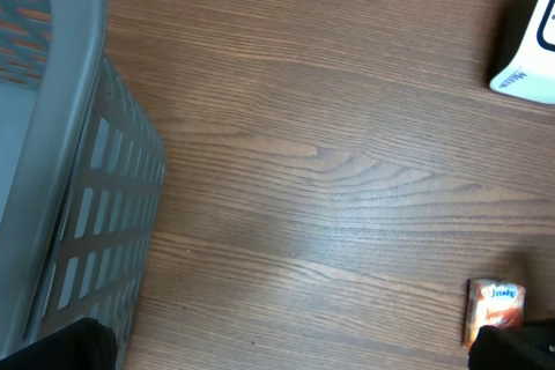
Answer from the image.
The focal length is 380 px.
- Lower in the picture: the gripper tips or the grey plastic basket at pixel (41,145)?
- The gripper tips.
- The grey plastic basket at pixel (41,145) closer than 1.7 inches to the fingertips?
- No.
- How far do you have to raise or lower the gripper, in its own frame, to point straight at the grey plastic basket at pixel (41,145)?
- Up: 1.5 inches.
